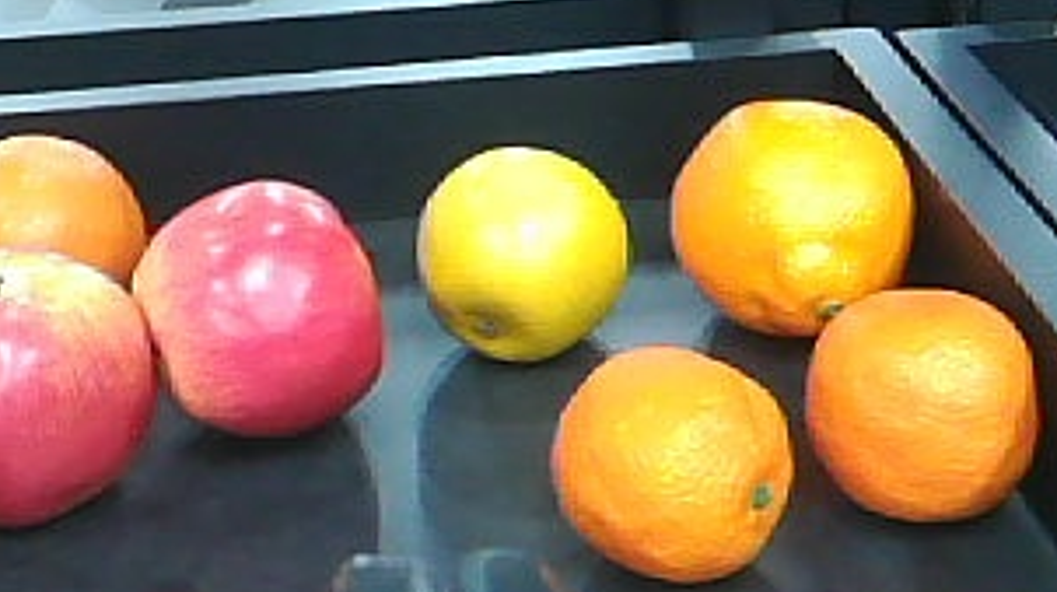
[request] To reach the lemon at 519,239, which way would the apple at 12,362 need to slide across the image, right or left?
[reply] right
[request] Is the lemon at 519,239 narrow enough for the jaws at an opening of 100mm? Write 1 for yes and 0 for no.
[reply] 1
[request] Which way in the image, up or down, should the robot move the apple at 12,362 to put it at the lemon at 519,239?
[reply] up
